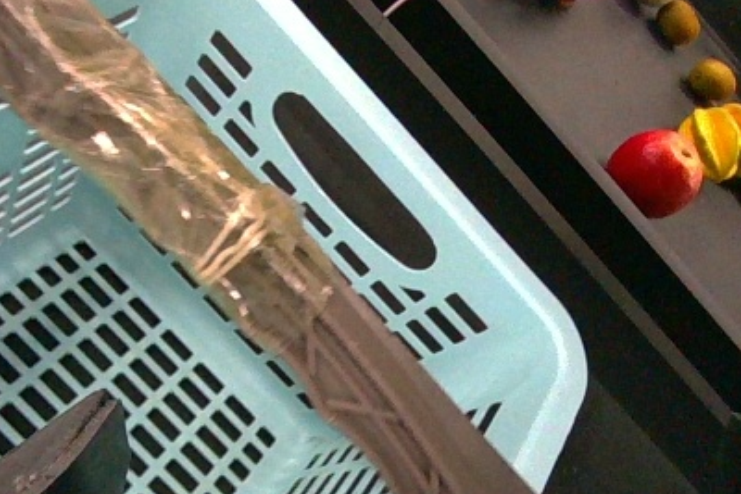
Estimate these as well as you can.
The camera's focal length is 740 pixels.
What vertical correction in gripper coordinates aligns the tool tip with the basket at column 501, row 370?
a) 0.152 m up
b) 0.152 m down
b) 0.152 m down
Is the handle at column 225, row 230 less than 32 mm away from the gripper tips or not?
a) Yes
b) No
b) No
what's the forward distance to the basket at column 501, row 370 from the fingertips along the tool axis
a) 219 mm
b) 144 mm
a) 219 mm
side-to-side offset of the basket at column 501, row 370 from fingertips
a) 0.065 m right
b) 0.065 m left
a) 0.065 m right
